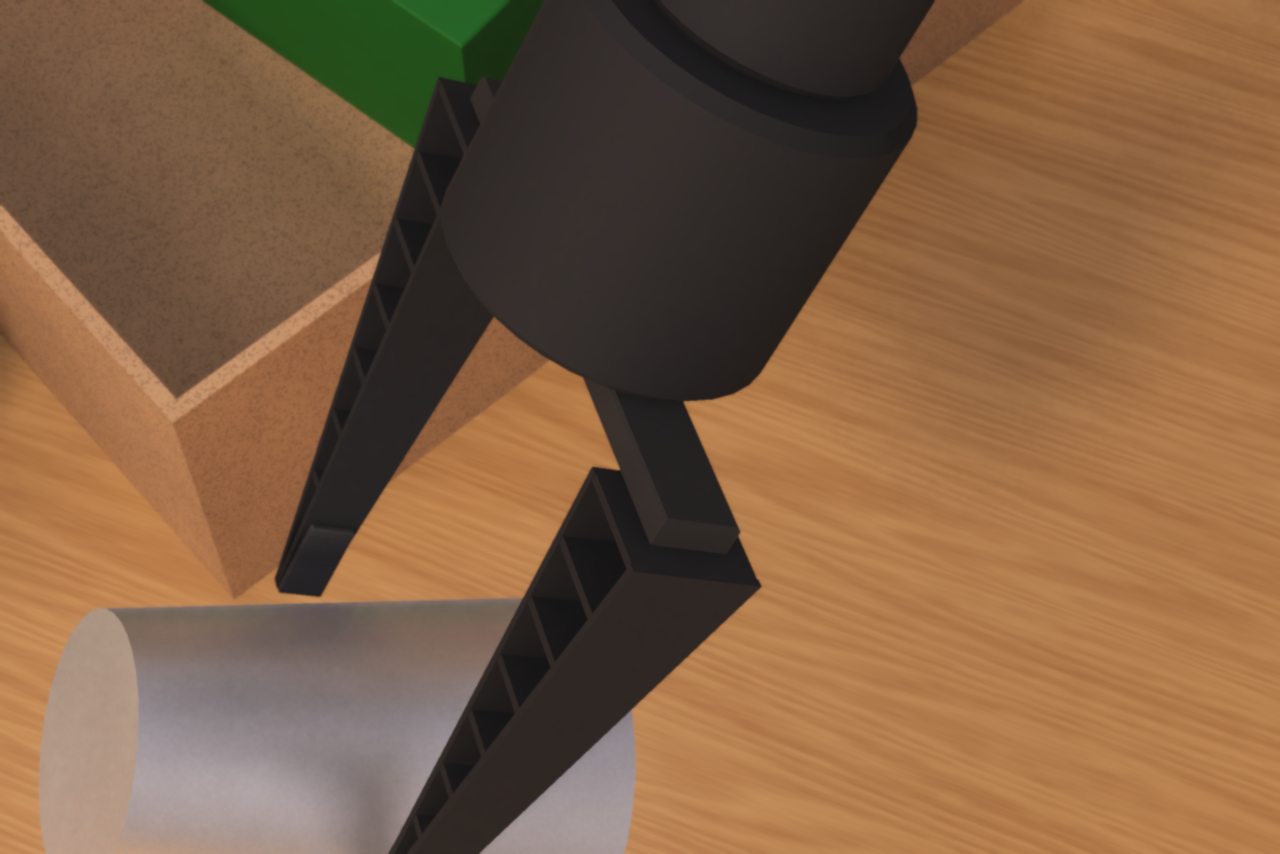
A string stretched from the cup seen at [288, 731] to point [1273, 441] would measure 45.6 cm.
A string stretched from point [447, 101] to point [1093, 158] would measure 45.9 cm.
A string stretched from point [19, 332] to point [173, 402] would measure 13.4 cm.
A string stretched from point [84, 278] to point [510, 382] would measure 14.9 cm.
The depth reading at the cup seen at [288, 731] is 47.2 cm.
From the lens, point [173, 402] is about 70.7 cm away.
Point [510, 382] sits 84.1 cm from the camera.
